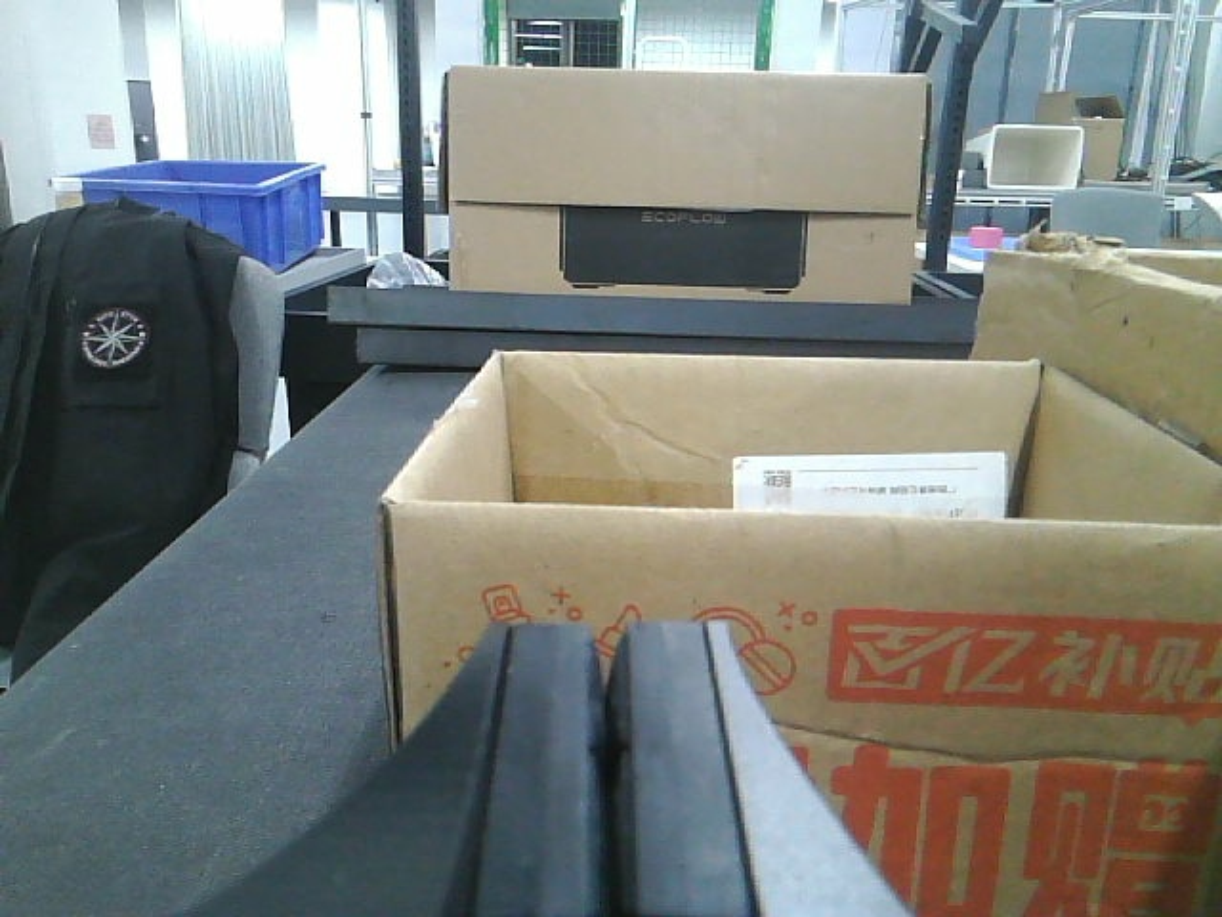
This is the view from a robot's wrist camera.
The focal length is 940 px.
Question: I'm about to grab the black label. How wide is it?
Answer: 3.1in

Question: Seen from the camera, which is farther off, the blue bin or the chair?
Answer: The blue bin

